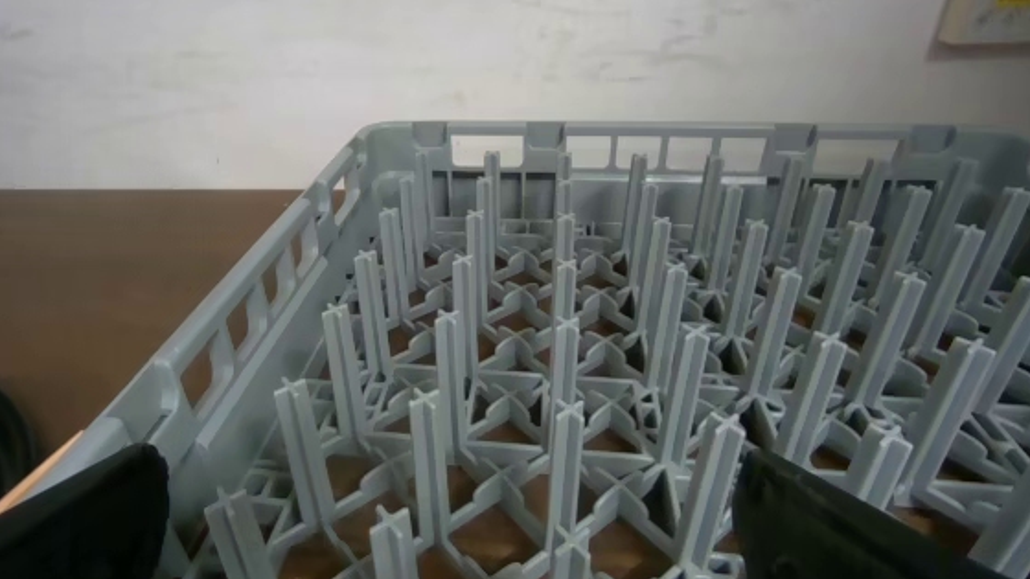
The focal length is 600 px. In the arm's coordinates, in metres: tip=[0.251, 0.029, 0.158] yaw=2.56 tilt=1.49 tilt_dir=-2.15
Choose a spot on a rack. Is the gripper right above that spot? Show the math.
Rack: pixel (602, 353)
Going straight down, the gripper lands: below the image
Offset right in the image ≈ 0.082 m
Offset up in the image ≈ 0.217 m
Image right, in the arm's axes = (cos(yaw), sin(yaw)) = (cos(2.56), sin(2.56)) = (-0.836, 0.549)
Image up, in the arm's axes = (-sin(yaw), cos(yaw)) = (-0.549, -0.836)
Move = offset right · image right + offset up · image up = 0.082 · (-0.836, 0.549) + 0.217 · (-0.549, -0.836) = (-0.188, -0.136) m
New position = tip + move = (0.251, 0.029) + (-0.188, -0.136) = (0.063, -0.107) m
Length of the move = √((-0.188)² + (-0.136)²) = 0.232 m
Lined up (within 0.02 m)? 0.232 ≥ 0.02, so no
